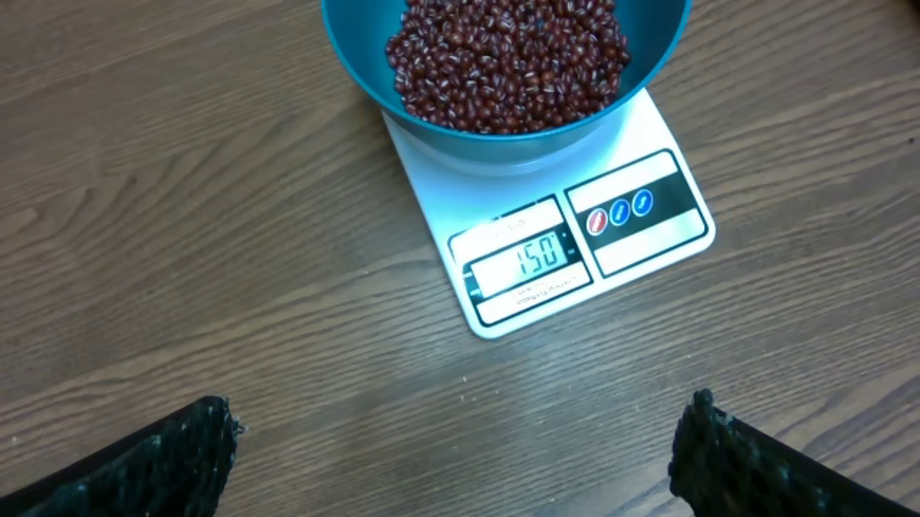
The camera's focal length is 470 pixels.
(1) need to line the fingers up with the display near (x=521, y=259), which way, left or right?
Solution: Right
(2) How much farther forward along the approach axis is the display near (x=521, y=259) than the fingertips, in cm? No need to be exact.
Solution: Approx. 17 cm
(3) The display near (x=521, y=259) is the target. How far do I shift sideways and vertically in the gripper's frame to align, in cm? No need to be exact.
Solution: Right 3 cm, then down 4 cm
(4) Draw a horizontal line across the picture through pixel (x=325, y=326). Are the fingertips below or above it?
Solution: Below
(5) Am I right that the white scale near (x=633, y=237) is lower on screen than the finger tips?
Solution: No
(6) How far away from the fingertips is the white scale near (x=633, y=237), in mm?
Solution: Approx. 203 mm
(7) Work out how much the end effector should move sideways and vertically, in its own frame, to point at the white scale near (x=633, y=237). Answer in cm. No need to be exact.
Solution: Right 10 cm, then down 3 cm
